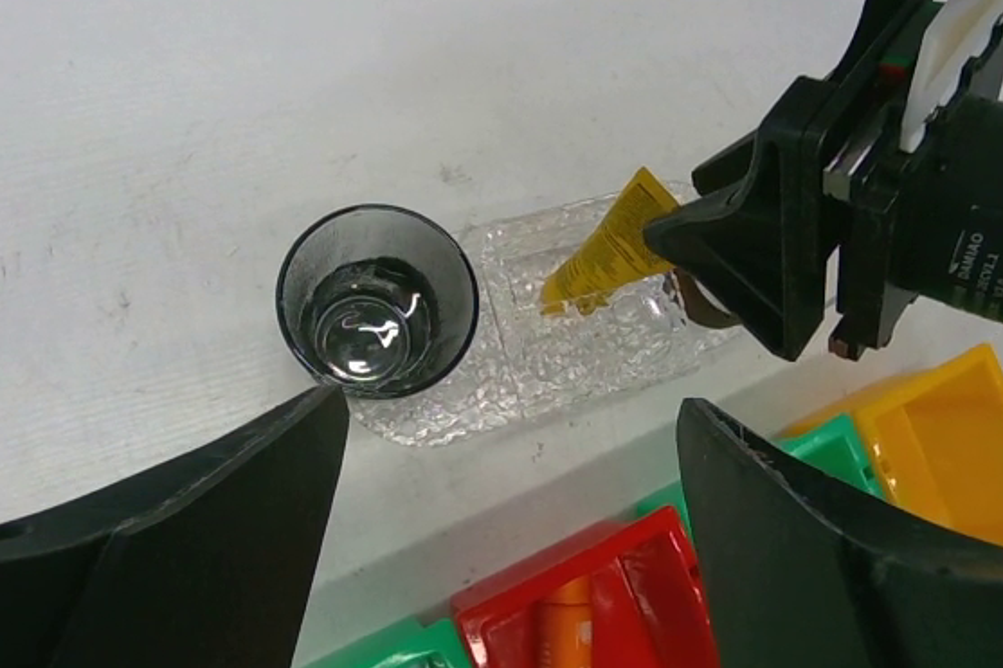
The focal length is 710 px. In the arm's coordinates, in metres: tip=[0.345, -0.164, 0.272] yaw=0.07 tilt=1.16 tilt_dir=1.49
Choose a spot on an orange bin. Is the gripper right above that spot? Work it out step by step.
Orange bin: pixel (946, 436)
Going straight down, the gripper lands at: (378, 467)
Offset right in the picture ≈ 0.375 m
Offset up in the picture ≈ 0.028 m
Picture right, in the arm's axes = (cos(yaw), sin(yaw)) = (cos(0.07), sin(0.07)) = (0.998, 0.070)
Picture up, in the arm's axes = (-sin(yaw), cos(yaw)) = (-0.070, 0.998)
Move = offset right × picture right + offset up × picture up = 0.375 × (0.998, 0.070) + 0.028 × (-0.070, 0.998) = (0.372, 0.054) m
Target = tip + move = (0.345, -0.164) + (0.372, 0.054) = (0.717, -0.110) m
Distance to move = √(0.372² + 0.054²) = 0.376 m
Lined up (within 0.02 m)? 0.376 ≥ 0.02, so no
